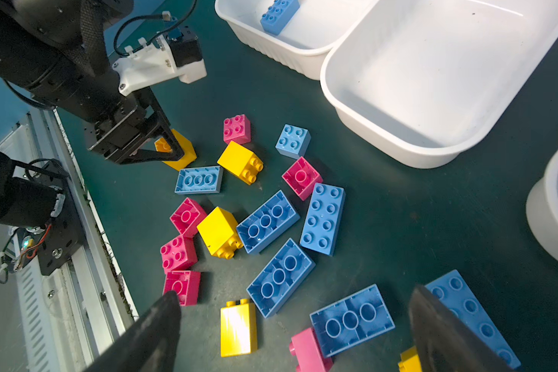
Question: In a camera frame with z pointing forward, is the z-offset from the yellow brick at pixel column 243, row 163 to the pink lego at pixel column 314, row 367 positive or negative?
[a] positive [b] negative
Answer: [b] negative

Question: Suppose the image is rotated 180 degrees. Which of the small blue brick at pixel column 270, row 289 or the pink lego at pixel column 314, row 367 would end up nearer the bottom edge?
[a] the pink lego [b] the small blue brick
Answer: [b] the small blue brick

